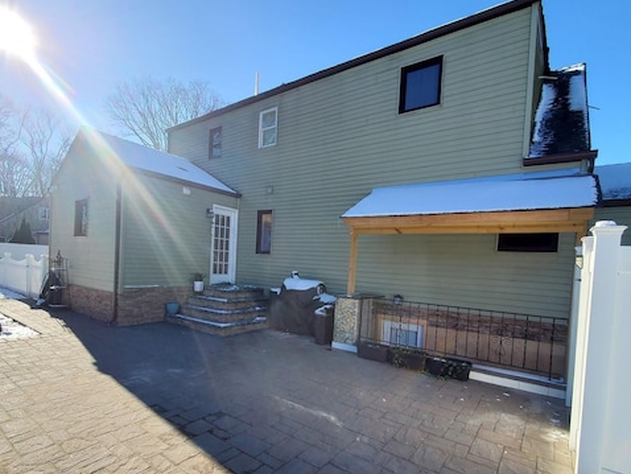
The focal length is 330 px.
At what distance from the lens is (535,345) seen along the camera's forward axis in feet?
21.2

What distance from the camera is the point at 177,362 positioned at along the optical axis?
16.5ft

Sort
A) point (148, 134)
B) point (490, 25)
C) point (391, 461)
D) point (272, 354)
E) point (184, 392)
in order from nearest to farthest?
1. point (391, 461)
2. point (184, 392)
3. point (272, 354)
4. point (490, 25)
5. point (148, 134)

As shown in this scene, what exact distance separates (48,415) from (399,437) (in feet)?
12.0

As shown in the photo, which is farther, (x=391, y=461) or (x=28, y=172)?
(x=28, y=172)

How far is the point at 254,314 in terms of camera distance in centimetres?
819

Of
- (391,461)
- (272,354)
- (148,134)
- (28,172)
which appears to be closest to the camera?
(391,461)

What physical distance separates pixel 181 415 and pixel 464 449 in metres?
2.90

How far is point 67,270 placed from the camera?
367 inches

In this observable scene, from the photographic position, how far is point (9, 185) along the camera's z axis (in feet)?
83.1

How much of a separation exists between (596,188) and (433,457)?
4806mm

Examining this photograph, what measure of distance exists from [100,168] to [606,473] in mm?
10313

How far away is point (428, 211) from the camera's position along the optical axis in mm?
5852

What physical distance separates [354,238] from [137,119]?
19796 mm

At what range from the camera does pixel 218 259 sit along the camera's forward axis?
32.4ft

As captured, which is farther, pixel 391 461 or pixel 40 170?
pixel 40 170

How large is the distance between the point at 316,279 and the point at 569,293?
16.8 ft

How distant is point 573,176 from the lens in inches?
240

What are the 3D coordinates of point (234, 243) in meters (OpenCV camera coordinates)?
(-2.66, 0.28, 10.27)

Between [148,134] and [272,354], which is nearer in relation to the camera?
[272,354]

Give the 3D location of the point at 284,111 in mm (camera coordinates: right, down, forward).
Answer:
(-979, -3561, 9792)

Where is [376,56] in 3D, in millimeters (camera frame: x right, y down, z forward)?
(1376, -4205, 8301)

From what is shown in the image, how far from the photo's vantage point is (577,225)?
5270 mm
